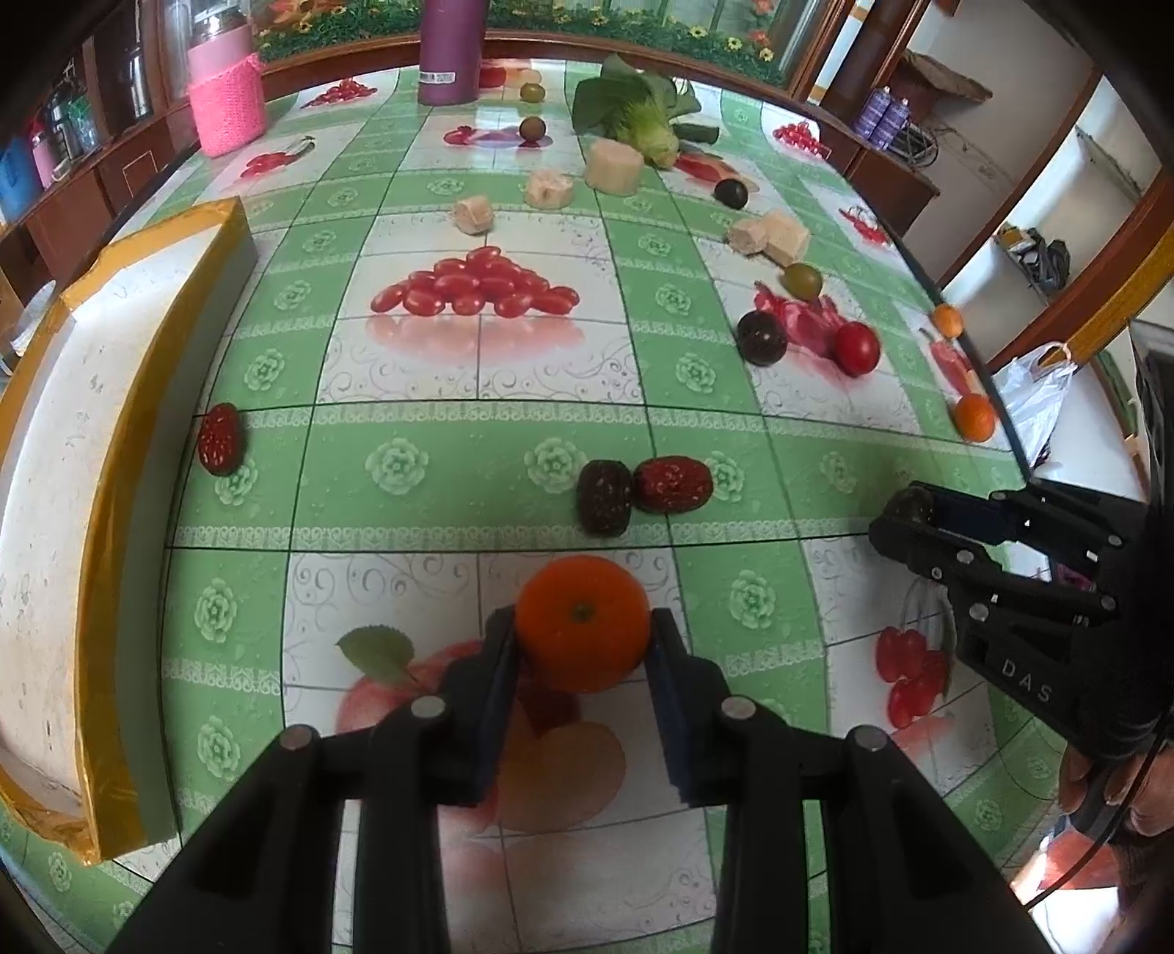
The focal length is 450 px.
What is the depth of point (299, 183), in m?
0.212
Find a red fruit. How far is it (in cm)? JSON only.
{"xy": [853, 346], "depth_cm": 20.7}
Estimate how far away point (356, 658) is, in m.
0.123
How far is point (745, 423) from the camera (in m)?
0.189
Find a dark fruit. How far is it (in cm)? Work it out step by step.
Position in the image: (605, 481)
Edge pixels: (602, 536), (604, 460)
Apparent size = sqrt((604 - 602)^2 + (536 - 460)^2) = 76 px
True size ≈ 2.5 cm
Distance = focal length * true size / apparent size = 450 * 2.5 / 76 = 14.8 cm
